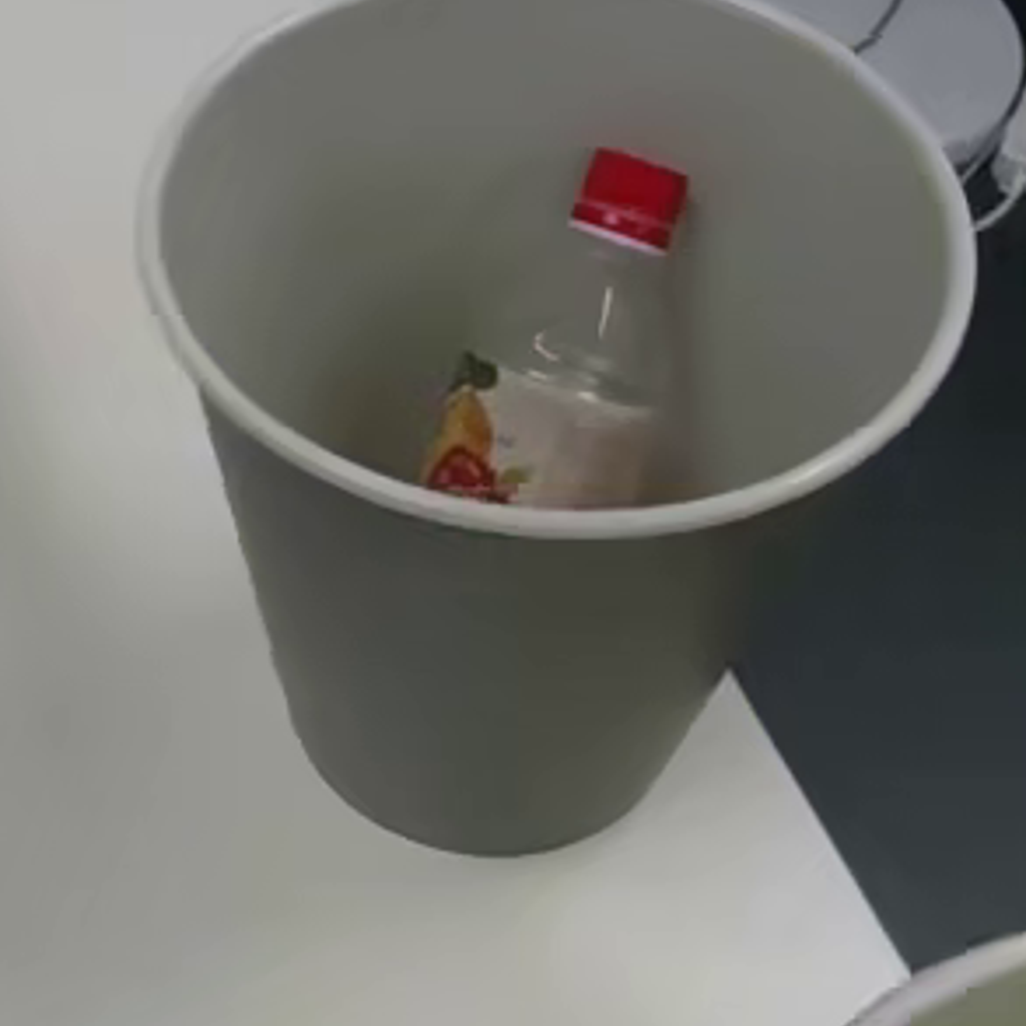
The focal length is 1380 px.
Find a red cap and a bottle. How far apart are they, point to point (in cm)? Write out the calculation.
Red cap: pixel (621, 197), depth ≈ 41.6 cm
Bottle: pixel (579, 376), depth ≈ 43.0 cm
Gap in the image plane ≈ 5.2 cm
Depth gap = 43.0 − 41.6 = 1.4 cm
Total distance = √(gap in the image plane² + depth gap²) = √(5.2² + 1.4²) = 5.4 cm
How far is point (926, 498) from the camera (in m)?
1.506
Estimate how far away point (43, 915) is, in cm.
49.7
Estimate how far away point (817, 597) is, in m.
1.442
